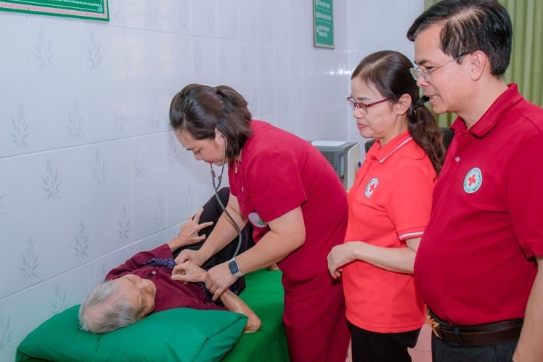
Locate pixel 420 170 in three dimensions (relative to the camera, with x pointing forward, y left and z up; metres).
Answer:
(1.52, -0.41, 0.03)

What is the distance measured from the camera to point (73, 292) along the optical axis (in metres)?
1.97

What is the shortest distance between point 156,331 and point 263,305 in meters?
0.60

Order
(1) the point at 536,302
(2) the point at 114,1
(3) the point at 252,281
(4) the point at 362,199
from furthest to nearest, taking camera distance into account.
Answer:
(3) the point at 252,281 > (2) the point at 114,1 > (4) the point at 362,199 > (1) the point at 536,302

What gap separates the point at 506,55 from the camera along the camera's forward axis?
3.78 ft

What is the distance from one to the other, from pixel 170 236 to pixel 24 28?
109 centimetres

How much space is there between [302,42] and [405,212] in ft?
7.85

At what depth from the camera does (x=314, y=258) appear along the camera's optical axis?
1.86 metres

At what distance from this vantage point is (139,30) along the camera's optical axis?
2197mm

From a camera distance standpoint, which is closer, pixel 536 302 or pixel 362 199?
pixel 536 302

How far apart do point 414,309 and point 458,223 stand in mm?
536

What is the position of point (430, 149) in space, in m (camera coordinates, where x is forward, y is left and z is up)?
(1.59, -0.45, 0.09)

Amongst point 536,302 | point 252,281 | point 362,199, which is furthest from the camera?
point 252,281

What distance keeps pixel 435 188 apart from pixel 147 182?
1.29 m

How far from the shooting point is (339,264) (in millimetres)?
1603

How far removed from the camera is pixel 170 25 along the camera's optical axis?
2376 mm

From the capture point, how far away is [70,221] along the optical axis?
6.32 ft

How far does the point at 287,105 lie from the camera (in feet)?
11.4

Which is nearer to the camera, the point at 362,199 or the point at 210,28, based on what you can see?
the point at 362,199

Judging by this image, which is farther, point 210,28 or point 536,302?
point 210,28

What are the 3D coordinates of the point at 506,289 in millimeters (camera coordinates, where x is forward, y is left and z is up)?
(1172, -493, -227)

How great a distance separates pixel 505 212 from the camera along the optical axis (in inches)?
43.5

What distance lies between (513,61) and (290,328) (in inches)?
121
